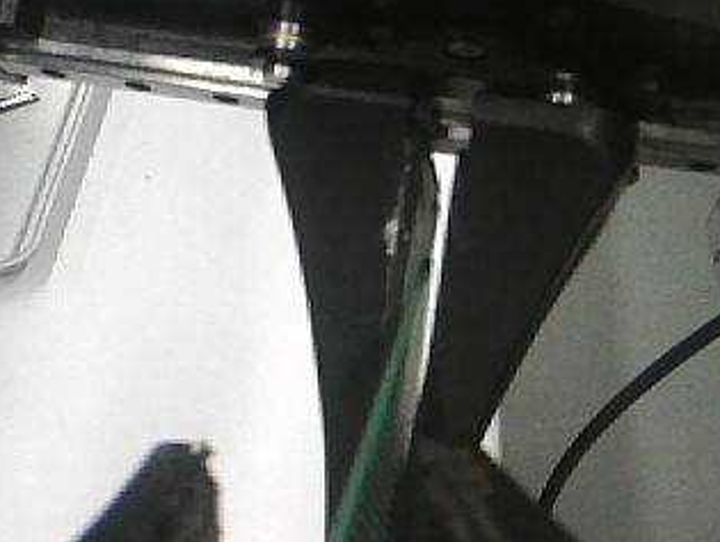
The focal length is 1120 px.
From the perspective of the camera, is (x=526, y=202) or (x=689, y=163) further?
(x=689, y=163)

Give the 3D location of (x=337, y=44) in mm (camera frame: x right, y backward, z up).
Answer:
(-4, -174, 35)

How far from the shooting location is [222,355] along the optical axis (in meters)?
0.418

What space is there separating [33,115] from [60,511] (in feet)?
0.619

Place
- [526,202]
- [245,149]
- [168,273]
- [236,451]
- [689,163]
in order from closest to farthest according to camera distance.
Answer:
1. [526,202]
2. [689,163]
3. [236,451]
4. [168,273]
5. [245,149]

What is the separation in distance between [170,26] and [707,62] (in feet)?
0.263

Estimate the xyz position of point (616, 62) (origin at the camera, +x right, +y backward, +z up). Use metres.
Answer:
(0.037, -0.165, 0.030)

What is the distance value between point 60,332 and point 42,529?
0.079 meters

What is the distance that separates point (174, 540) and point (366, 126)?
7.2 cm

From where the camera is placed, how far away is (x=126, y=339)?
41.6cm

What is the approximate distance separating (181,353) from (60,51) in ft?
0.819

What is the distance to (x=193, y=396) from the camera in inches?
15.92

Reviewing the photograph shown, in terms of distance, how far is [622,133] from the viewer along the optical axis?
0.152 m

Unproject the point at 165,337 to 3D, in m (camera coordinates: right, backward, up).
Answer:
(-0.073, -0.419, -0.025)

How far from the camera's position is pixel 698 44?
0.516 ft

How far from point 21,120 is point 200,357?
0.144m

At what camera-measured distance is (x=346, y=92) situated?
15.7 cm

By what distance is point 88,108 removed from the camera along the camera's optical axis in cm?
48.7

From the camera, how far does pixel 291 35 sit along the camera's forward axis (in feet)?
0.561

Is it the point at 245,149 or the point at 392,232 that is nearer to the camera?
the point at 392,232

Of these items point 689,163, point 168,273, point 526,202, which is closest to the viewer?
point 526,202

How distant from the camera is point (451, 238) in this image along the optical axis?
0.503 feet
